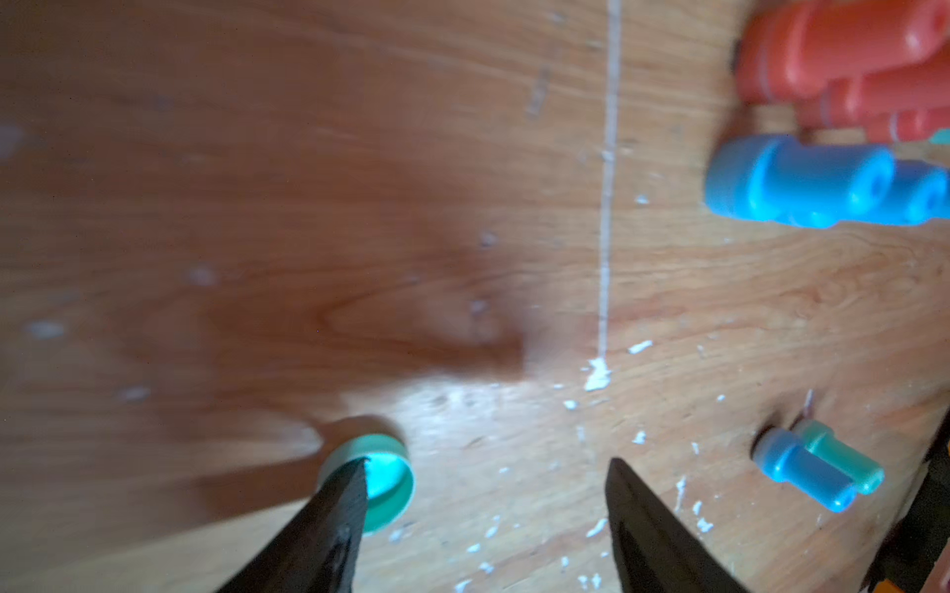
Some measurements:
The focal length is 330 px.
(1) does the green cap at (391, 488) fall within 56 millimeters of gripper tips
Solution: yes
